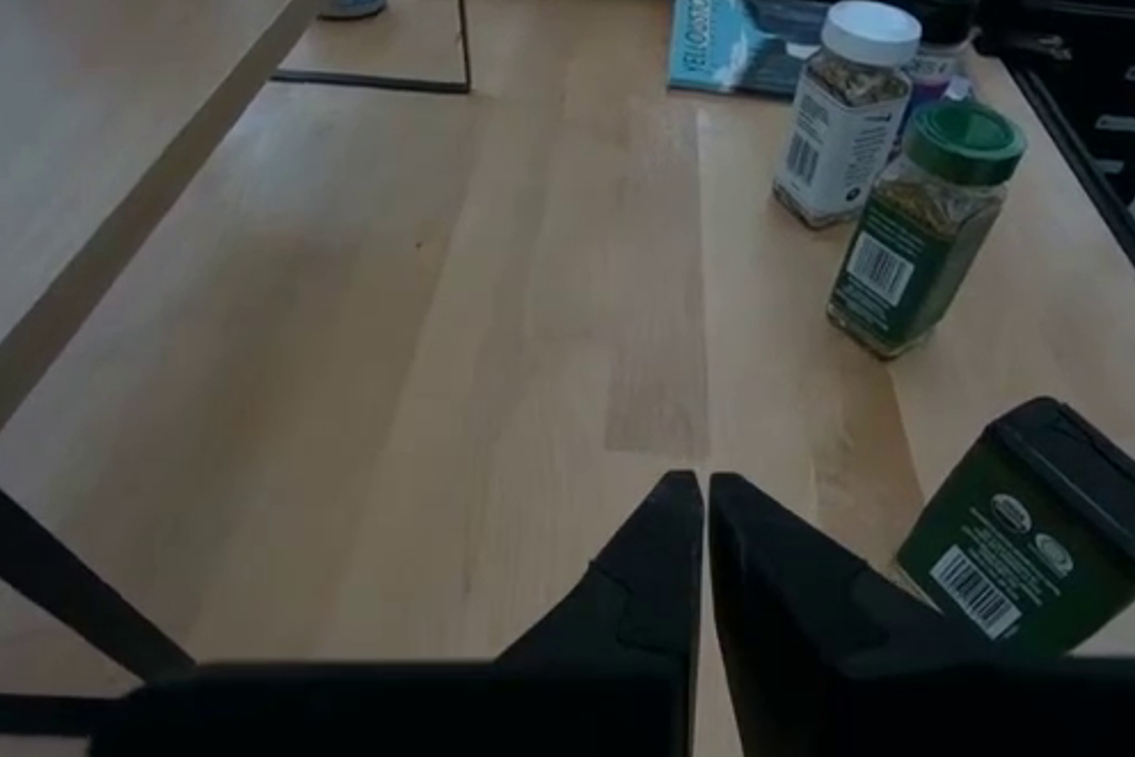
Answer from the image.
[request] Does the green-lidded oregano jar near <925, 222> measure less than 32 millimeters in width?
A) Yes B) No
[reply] B
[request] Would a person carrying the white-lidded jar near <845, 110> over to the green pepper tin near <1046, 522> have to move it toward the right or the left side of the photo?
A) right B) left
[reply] A
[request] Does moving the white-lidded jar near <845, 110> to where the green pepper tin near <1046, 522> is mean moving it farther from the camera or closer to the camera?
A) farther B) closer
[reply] B
